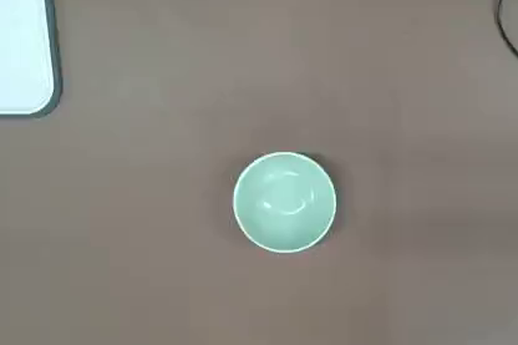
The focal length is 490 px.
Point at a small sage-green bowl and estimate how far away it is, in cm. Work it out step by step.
Position in the image: (285, 201)
Edges: (233, 202), (336, 202)
Apparent size = 336 − 233 = 103 px
True size ≈ 12.3 cm
Distance from the camera = focal length × true size ÷ apparent size = 490 × 12.3 ÷ 103 = 58.5 cm
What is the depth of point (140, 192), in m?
0.61
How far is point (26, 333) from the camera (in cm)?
64.2
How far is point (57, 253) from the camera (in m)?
0.62
